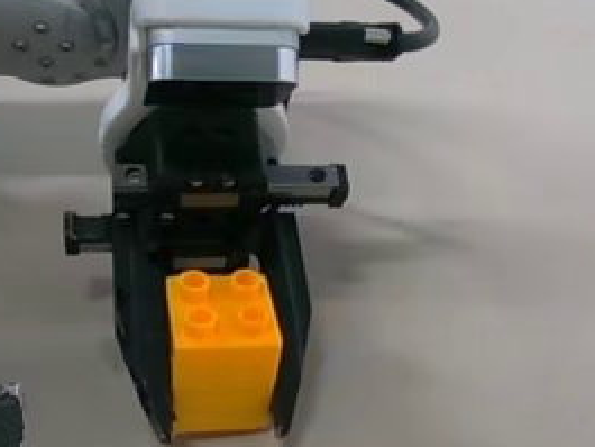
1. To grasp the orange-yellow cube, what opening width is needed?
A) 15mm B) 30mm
B) 30mm
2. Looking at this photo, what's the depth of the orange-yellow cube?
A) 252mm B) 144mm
A) 252mm
